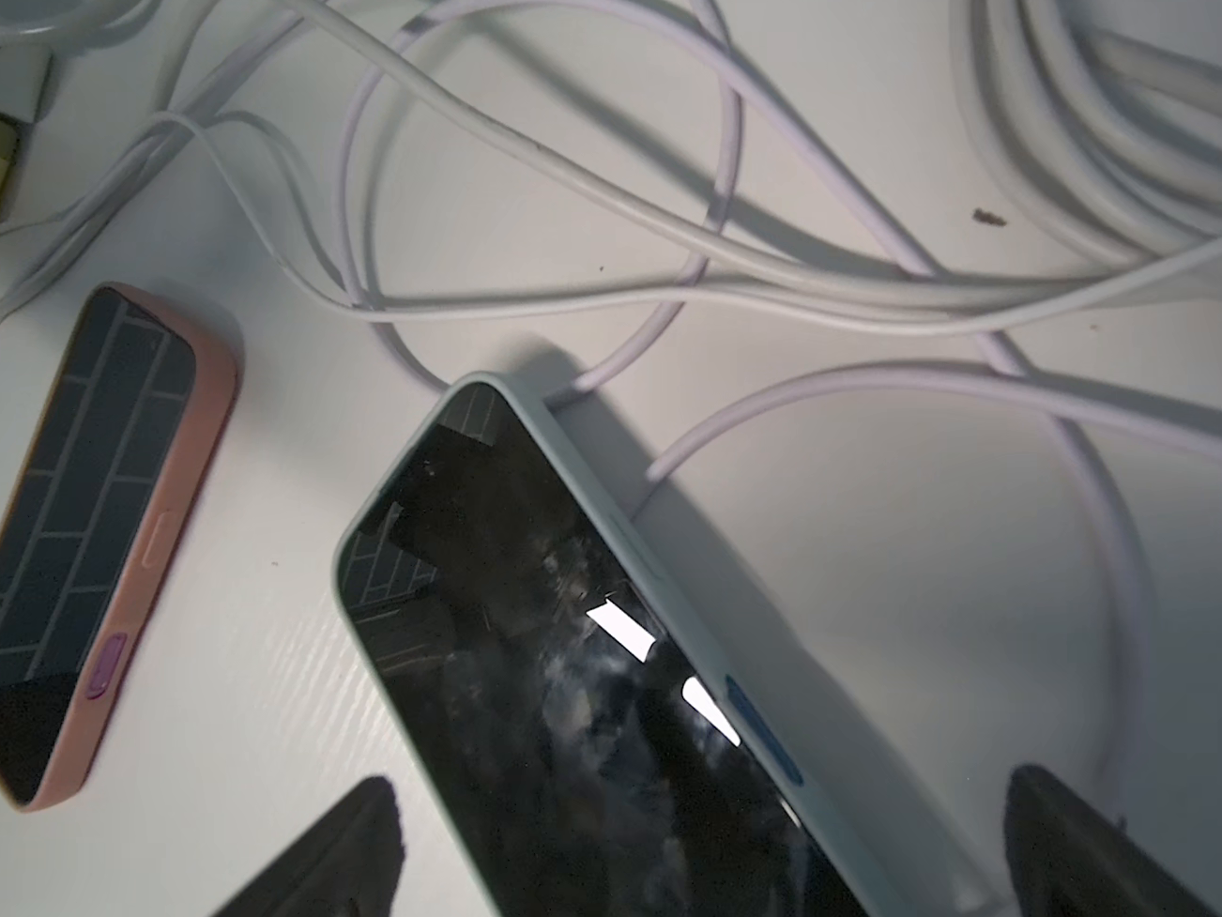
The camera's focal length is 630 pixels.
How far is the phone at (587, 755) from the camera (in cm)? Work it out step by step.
True size ≈ 6.9 cm
Edge pixels: (461, 847), (729, 653)
Size in pixels = √((729 - 461)² + (847 - 653)²) = 331 px
Depth = focal length · true size / size in pixels = 630 · 6.9 / 331 = 13.1 cm
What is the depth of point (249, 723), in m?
0.177
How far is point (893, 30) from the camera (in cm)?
13.8
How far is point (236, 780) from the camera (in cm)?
17.7
